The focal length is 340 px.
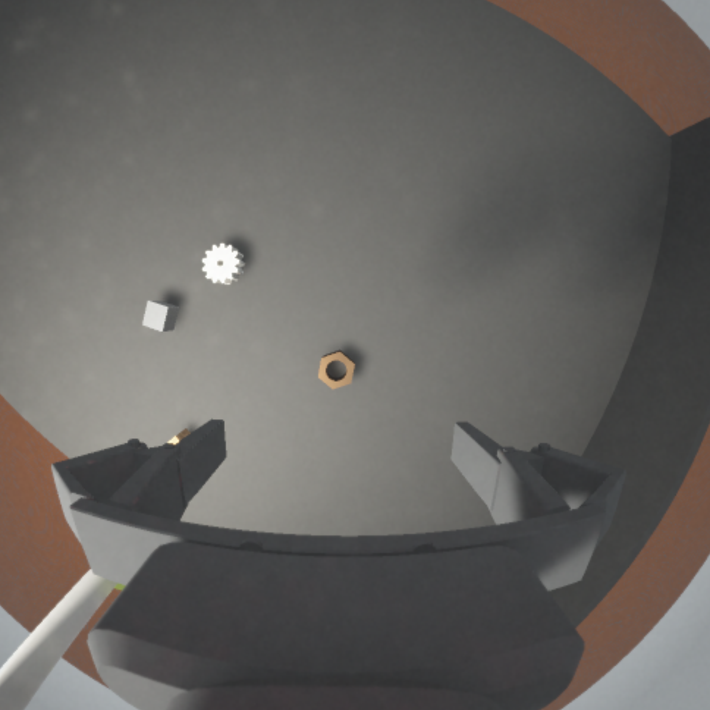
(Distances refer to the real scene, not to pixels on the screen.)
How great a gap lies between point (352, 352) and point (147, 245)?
0.843 ft

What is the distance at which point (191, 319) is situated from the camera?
1.076 feet

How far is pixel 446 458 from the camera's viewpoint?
357 millimetres

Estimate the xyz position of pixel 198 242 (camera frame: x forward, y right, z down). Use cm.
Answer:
(31.8, -16.3, -11.8)

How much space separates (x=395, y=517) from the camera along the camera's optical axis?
0.365m

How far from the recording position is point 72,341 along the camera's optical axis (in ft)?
1.065

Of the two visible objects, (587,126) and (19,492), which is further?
(19,492)

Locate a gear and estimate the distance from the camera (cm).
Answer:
(229, 266), 30.2 cm

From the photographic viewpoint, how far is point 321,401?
0.344 metres

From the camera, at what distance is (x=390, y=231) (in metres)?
0.324

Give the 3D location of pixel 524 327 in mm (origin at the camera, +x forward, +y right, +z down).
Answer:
(341, 186, -29)

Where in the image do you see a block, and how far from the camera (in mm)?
[160,316], 301 mm

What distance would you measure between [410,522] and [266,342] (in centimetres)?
26.4

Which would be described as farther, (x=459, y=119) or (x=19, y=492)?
(x=19, y=492)

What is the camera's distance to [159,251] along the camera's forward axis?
317 millimetres

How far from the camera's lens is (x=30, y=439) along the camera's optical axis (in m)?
1.275

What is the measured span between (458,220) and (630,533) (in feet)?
1.237

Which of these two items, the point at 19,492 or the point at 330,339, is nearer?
the point at 330,339

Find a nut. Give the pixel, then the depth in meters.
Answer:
(336, 380), 0.327 meters

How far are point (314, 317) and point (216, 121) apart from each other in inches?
10.12
